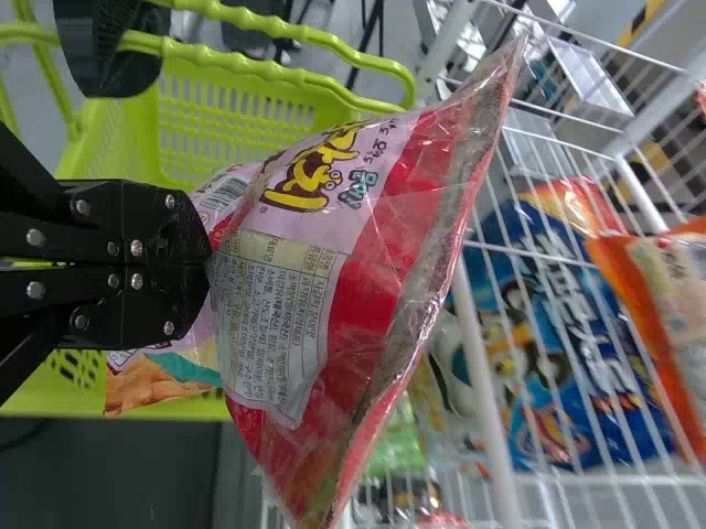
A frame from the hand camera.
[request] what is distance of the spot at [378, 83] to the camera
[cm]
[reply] 231.8 centimeters
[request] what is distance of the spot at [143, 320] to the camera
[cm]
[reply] 13.0 centimeters
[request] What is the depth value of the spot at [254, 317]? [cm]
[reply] 14.3 centimeters
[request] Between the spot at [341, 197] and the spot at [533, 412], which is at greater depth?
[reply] the spot at [533, 412]
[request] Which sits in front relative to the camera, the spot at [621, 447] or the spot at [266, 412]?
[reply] the spot at [266, 412]
